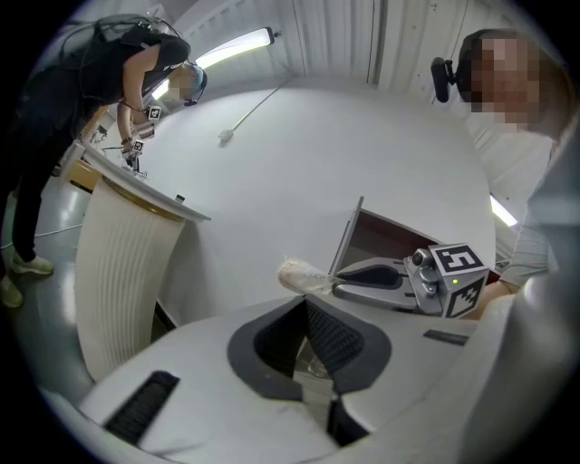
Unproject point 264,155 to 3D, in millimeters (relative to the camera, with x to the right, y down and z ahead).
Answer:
(-172, -411, 704)

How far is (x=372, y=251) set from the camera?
46.6cm

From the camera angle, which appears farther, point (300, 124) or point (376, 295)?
point (300, 124)

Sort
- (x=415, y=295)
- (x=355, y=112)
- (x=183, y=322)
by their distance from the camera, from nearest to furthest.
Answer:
(x=415, y=295)
(x=183, y=322)
(x=355, y=112)

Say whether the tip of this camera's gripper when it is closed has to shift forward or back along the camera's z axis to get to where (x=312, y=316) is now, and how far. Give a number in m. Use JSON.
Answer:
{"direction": "back", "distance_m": 0.022}

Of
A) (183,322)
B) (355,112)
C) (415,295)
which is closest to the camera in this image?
(415,295)

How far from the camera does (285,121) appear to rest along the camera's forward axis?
77.5 centimetres

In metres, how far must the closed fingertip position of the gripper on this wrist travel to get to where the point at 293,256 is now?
0.418

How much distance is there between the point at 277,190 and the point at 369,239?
44.6 cm

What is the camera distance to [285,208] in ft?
1.926

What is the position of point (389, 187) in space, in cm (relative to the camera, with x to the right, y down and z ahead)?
(43.6, -19.1, 54.3)

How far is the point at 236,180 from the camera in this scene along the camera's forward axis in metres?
0.679

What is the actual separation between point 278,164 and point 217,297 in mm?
702

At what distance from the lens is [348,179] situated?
0.583m

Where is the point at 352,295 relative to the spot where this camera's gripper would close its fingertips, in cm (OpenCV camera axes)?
(6.0, 2.6, 3.3)

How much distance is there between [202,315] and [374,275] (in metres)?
0.711

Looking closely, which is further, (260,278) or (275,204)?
(275,204)

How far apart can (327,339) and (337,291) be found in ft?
0.304

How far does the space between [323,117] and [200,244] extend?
1.056 metres

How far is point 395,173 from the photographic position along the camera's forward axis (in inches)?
21.94

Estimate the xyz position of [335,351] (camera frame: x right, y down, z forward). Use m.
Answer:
(0.023, 0.069, 0.060)

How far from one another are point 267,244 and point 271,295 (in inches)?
8.13

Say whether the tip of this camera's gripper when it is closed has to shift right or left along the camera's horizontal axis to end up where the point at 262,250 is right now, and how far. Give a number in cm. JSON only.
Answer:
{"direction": "left", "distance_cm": 14.1}

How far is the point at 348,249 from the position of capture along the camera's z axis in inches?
19.05

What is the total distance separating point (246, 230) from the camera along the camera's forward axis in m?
0.586

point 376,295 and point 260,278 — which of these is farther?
point 260,278

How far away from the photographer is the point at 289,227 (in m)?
0.560
